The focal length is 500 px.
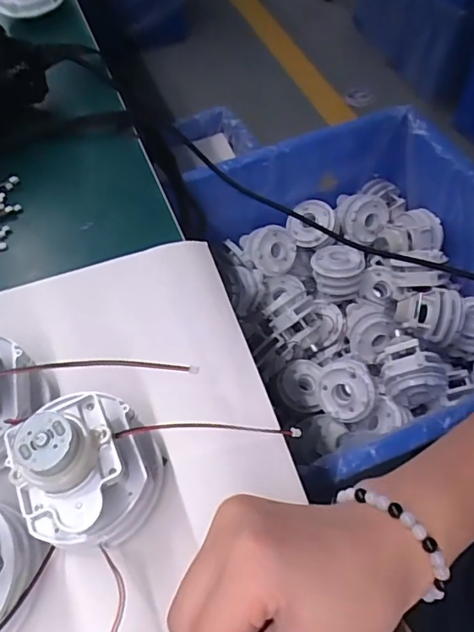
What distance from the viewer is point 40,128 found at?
0.40 metres

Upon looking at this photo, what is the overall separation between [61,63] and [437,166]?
49.4cm

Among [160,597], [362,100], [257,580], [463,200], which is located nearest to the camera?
[257,580]

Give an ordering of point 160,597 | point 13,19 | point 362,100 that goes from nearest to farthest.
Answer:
point 160,597 → point 13,19 → point 362,100

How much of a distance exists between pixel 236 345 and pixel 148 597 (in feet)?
0.47

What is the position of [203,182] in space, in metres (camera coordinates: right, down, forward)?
(-0.044, -0.175, 0.652)

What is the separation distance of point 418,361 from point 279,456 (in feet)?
1.18

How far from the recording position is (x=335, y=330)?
68.5 cm

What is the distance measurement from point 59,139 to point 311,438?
16.31 inches

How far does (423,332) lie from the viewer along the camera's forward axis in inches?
23.96

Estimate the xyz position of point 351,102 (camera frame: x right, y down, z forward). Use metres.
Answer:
(0.379, -0.704, 1.640)

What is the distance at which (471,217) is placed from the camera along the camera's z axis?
652 mm

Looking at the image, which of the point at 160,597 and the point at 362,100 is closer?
the point at 160,597

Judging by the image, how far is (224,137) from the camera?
1.14 meters

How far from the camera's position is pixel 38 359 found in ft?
1.04

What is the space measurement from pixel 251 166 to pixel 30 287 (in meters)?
0.38

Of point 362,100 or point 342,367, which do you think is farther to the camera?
point 362,100

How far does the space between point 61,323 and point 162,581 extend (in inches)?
6.45

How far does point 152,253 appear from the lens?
34.9 centimetres

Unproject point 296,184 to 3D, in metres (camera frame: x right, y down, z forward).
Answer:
(0.086, -0.189, 0.717)

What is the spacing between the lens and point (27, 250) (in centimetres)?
37.1

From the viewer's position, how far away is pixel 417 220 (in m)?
0.71

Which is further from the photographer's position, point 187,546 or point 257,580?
point 187,546
